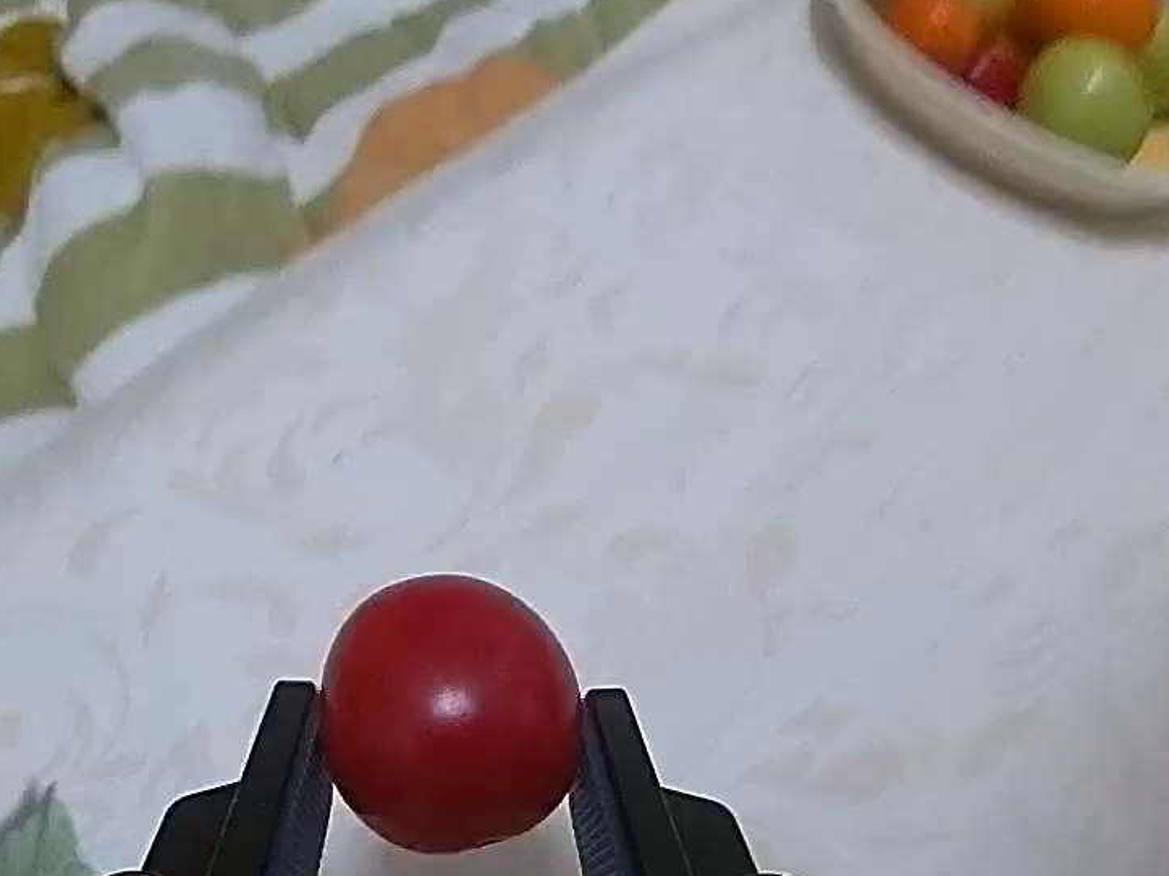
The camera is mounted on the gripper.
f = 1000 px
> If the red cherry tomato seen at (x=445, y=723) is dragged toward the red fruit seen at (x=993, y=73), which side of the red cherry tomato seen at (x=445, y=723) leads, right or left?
Right.
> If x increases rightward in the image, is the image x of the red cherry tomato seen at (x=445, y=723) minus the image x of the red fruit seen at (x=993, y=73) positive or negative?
Negative.
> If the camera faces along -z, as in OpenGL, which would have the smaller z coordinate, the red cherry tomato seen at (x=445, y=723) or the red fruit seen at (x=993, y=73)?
The red fruit.
